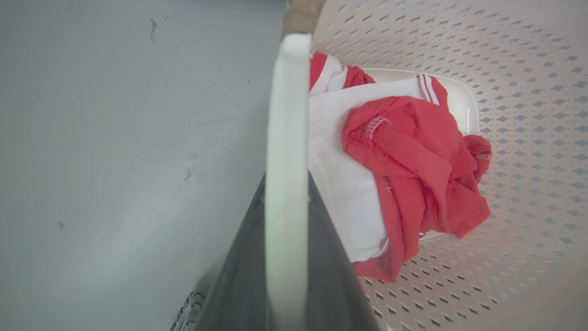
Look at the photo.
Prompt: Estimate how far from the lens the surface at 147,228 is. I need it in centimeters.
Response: 30.9 cm

